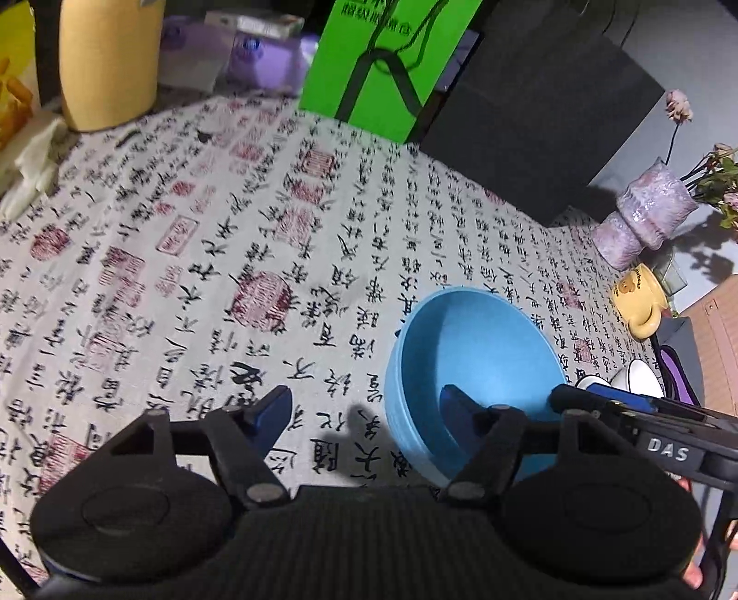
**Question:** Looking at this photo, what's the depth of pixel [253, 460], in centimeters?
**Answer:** 6.9

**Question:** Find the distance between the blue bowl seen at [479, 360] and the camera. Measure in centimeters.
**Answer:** 25.7

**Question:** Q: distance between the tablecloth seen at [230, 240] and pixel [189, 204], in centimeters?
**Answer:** 6.3

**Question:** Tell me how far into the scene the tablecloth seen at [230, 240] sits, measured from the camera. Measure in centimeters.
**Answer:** 28.1

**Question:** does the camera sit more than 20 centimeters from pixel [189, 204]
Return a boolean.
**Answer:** true

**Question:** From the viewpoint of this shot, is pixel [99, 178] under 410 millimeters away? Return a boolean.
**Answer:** true

